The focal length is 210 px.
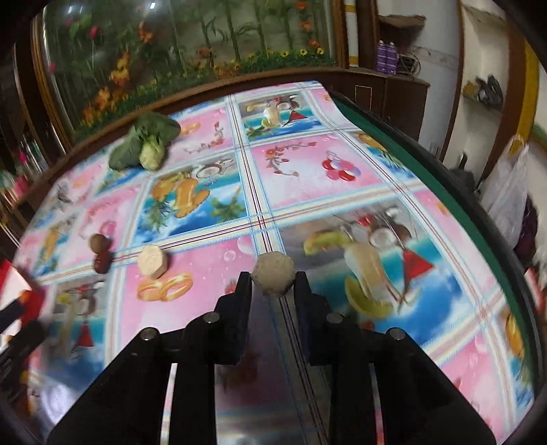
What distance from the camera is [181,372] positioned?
4.7 centimetres

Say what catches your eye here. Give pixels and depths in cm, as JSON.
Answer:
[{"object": "counter", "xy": [294, 192], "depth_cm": 19.2}]

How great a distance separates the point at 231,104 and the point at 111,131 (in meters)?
0.996

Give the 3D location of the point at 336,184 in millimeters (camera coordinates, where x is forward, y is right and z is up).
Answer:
(192, 63, 39)

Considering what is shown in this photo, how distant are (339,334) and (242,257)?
99mm

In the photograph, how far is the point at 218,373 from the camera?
0.098m

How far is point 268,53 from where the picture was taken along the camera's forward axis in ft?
2.747

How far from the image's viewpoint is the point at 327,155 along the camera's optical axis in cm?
22.9

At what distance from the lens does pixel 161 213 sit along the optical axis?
0.648ft

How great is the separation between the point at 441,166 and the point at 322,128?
17.5 centimetres

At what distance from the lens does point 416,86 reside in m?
0.817

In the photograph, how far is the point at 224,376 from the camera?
0.318ft

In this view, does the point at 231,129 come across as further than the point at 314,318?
Yes

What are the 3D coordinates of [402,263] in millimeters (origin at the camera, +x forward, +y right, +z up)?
(129, 95, -27)

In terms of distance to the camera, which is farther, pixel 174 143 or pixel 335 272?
pixel 174 143

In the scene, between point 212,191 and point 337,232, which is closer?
point 337,232

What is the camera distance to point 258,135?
11.29 inches

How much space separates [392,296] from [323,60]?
1213 mm
